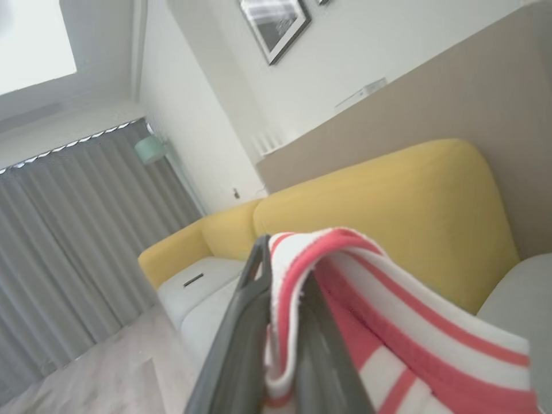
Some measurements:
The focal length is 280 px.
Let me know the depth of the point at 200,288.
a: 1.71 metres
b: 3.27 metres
a
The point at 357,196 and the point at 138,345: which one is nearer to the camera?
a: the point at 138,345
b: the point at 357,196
b
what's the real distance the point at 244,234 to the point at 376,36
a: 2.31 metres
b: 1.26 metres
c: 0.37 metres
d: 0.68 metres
b
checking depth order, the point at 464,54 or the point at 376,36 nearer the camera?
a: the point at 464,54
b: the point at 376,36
a
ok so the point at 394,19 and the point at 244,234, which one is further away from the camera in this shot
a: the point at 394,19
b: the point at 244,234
b
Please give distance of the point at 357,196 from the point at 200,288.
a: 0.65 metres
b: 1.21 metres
b
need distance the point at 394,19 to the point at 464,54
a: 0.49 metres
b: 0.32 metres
a
